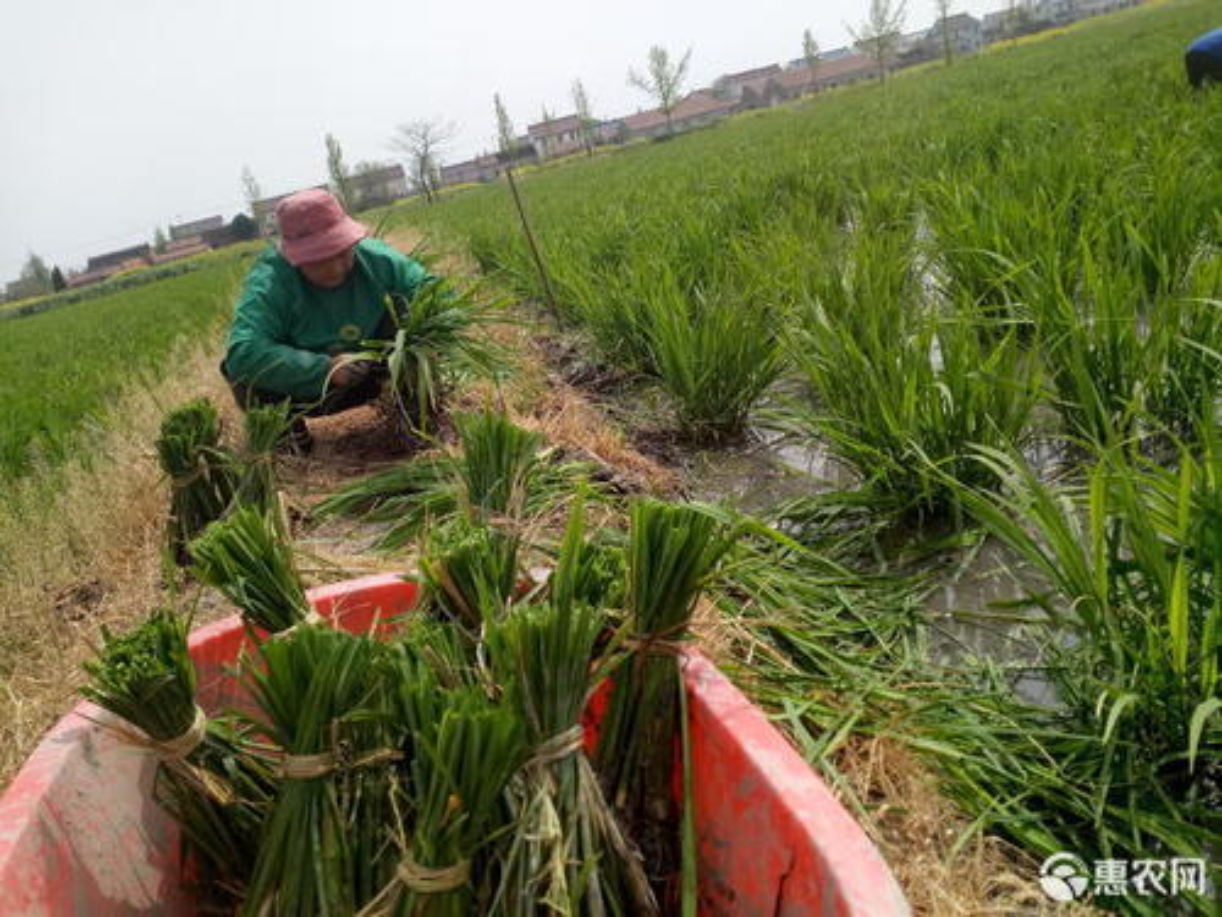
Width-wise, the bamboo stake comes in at 2 cm.
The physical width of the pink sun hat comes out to 30 cm.
